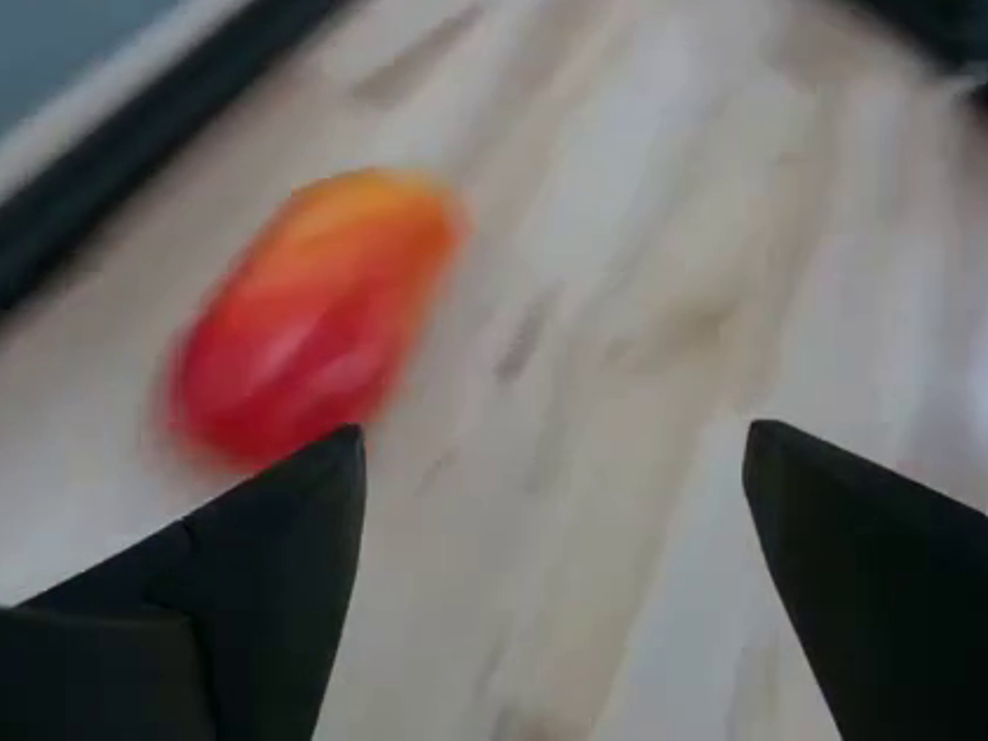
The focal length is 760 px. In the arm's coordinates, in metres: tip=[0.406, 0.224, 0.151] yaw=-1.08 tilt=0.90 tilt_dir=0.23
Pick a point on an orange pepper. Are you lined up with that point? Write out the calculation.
Orange pepper: pixel (299, 341)
Going straight down, the gripper lands at: (365, 616)
Gap right in the image ≈ -0.034 m
Gap up in the image ≈ 0.065 m
Image right, in the arm's axes = (cos(yaw), sin(yaw)) = (cos(-1.08), sin(-1.08)) = (0.471, -0.882)
Image up, in the arm's axes = (-sin(yaw), cos(yaw)) = (0.882, 0.471)
Move = gap right * image right + gap up * image up = -0.034 * (0.471, -0.882) + 0.065 * (0.882, 0.471) = (0.041, 0.061) m
Goal = tip + move = (0.406, 0.224) + (0.041, 0.061) = (0.447, 0.285) m
Distance to move = sqrt(0.041^2 + 0.061^2) = 0.073 m
Lined up (within 0.02 m)? 0.073 >= 0.02, so no
